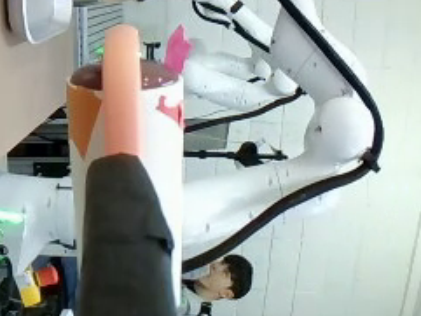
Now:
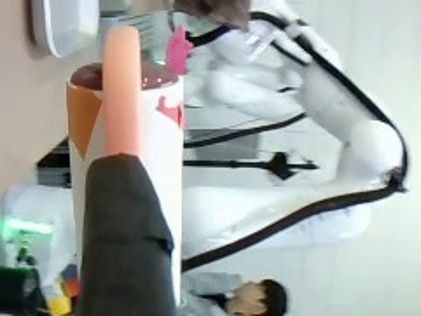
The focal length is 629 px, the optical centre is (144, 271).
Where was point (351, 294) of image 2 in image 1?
[319, 283]
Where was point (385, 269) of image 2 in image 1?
[352, 258]
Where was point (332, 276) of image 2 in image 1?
[300, 265]
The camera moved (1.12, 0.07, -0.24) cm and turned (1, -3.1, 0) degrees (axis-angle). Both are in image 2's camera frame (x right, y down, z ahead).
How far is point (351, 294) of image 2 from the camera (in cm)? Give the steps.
Same point in image 1: (319, 283)
Lens distortion: too large to triangulate
Depth: about 443.7 cm
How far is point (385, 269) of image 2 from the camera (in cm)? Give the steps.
Same point in image 1: (352, 258)
Lens distortion: too large to triangulate
Depth: about 432.0 cm
